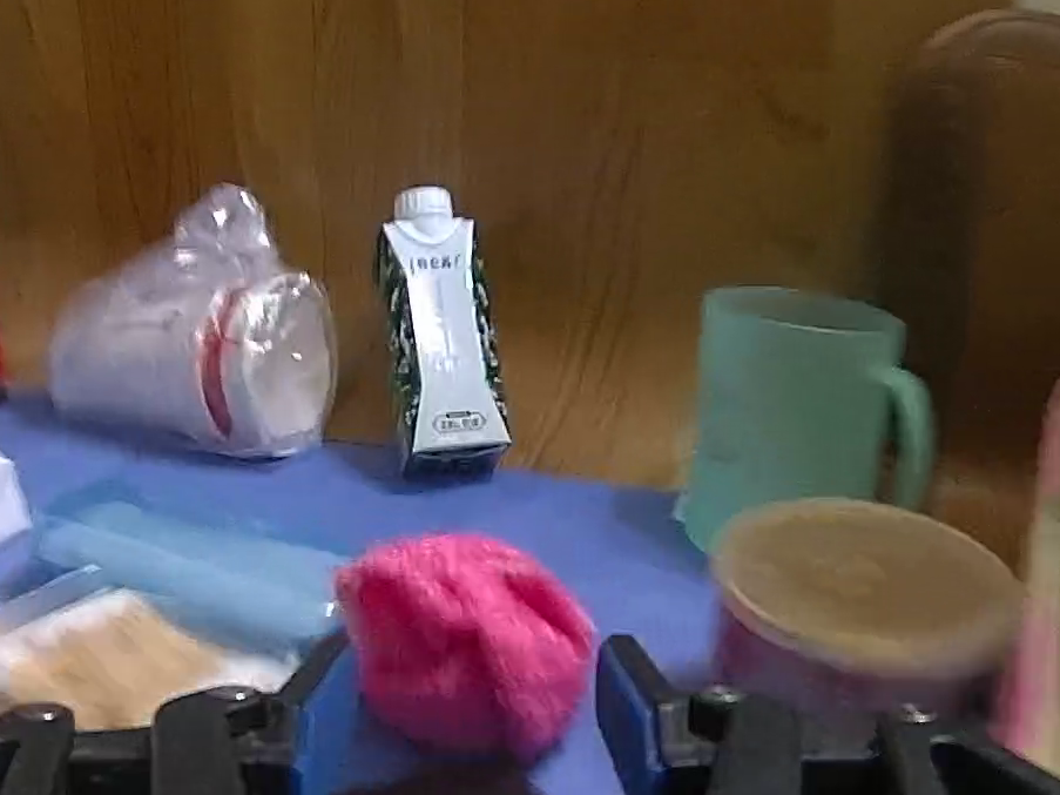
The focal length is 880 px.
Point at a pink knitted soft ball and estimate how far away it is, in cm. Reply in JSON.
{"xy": [474, 647], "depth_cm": 20.5}
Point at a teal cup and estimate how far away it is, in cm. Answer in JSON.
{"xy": [807, 382], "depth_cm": 29.4}
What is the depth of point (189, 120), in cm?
47.0
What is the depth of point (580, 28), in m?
0.374
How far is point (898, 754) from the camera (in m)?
0.079
